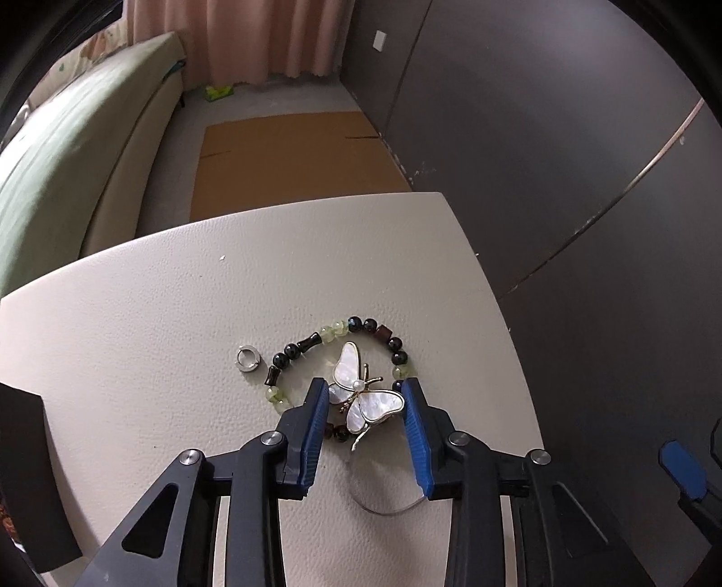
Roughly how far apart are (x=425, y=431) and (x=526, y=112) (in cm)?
57.2

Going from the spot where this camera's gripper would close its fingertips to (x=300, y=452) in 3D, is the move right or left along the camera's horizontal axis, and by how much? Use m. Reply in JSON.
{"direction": "left", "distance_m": 0.018}

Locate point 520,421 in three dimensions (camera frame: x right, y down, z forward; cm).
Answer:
(9.2, 6.2, 13.6)

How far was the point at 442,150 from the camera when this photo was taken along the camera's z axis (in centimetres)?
62.1

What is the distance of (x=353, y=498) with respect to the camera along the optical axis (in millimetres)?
110

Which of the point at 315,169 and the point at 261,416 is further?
the point at 315,169

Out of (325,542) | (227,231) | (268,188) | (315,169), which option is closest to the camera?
(325,542)

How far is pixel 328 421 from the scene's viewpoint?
0.120m

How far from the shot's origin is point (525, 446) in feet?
0.427

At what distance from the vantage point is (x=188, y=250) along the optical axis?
0.454 ft

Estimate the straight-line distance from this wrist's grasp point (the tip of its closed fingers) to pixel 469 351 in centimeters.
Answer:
6.3

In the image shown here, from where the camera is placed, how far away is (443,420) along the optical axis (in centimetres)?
8.7

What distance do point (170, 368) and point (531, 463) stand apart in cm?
15.7

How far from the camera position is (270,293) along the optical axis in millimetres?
139

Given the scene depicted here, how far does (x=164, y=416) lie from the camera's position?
10.5cm

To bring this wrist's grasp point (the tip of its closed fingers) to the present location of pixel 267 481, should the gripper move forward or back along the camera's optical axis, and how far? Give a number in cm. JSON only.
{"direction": "back", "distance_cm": 7.1}

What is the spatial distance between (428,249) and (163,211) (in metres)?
0.823

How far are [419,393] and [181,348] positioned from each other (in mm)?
116

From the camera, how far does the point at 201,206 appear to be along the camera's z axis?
656mm

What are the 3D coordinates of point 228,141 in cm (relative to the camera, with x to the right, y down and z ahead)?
(-49.2, -62.7, 77.6)

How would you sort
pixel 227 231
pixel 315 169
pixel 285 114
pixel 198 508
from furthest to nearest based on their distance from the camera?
pixel 285 114 → pixel 315 169 → pixel 227 231 → pixel 198 508

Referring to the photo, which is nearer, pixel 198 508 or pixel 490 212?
pixel 198 508

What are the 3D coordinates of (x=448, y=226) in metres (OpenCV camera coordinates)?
(0.058, -0.060, 0.177)

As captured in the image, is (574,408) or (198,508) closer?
(198,508)

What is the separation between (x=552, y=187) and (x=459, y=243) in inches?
14.87

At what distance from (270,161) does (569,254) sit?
854 millimetres

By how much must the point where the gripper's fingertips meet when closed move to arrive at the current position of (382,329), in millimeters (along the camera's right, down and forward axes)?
(10, -27, 8)
